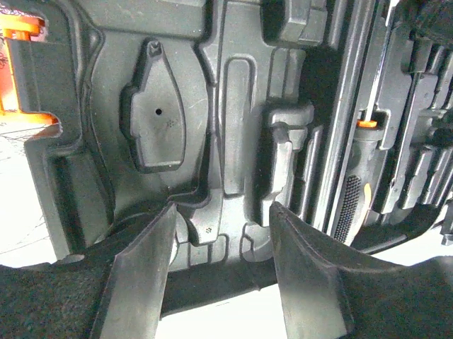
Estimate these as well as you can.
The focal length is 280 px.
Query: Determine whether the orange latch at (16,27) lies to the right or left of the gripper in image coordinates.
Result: left
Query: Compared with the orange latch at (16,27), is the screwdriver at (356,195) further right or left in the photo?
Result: right
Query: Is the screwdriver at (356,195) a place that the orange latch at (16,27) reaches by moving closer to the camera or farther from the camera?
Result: farther
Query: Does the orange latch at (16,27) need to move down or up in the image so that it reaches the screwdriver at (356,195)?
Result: down
